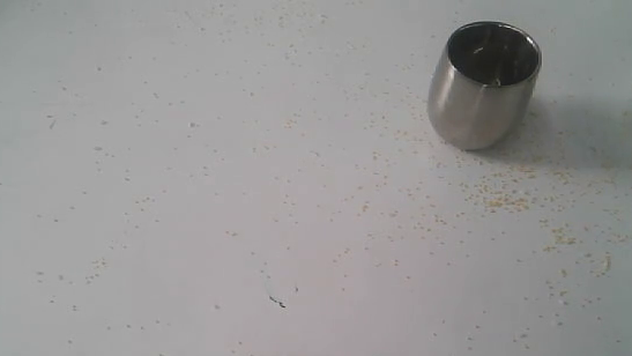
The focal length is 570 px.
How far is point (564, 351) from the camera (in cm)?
37.5
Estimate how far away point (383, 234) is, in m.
0.424
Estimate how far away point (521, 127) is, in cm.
46.9
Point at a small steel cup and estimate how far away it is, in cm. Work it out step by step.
Pixel: (481, 89)
Edges: (436, 67), (527, 103)
Span in pixels = sqrt((527 - 436)**2 + (103 - 67)**2) = 98 px
Physical span ~ 6.9 cm
Distance = focal length * physical span / span in pixels = 570 * 6.9 / 98 = 40.1 cm
